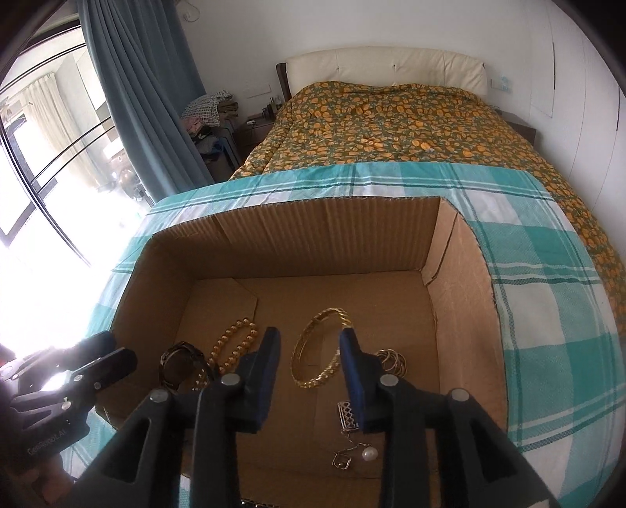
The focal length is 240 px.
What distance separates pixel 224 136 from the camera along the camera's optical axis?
176.9 cm

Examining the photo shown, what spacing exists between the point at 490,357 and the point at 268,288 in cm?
21.4

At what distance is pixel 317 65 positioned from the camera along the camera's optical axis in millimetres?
1355

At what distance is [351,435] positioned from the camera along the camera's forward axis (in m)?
0.15

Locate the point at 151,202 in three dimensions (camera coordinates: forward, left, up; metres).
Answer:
(1.475, 1.176, 0.513)

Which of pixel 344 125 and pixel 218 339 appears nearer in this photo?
pixel 218 339

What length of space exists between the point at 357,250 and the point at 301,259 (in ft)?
0.17

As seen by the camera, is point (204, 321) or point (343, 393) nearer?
point (343, 393)

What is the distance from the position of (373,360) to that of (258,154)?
1350mm

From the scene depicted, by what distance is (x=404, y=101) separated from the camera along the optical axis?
125.3 cm

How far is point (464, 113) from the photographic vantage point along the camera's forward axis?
3.693ft

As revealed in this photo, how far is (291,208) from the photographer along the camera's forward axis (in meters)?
0.18

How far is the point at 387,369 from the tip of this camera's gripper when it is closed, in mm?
84

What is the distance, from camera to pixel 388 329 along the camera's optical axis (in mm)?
198

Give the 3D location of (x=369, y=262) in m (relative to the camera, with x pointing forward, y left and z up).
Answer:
(0.222, -0.058, 0.007)

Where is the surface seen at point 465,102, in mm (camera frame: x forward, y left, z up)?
(1149, -1153, 1228)

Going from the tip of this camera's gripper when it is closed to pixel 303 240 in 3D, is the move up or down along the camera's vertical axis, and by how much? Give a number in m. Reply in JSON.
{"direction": "up", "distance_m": 0.062}

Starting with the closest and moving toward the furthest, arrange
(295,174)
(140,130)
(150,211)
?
(295,174) < (150,211) < (140,130)

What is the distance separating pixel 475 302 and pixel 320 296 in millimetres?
145

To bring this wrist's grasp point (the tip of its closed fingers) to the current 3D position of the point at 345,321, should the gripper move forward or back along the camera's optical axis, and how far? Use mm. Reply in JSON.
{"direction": "forward", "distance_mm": 83}

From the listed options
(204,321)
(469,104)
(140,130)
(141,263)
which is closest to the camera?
(141,263)

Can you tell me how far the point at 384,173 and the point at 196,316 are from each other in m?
0.34

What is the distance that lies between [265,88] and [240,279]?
2.19m

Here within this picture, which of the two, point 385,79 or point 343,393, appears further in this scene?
point 385,79

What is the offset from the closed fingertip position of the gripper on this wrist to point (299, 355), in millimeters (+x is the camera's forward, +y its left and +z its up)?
(73, 9, -38)

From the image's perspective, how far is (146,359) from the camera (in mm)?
191

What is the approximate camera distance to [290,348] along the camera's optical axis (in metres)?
0.21
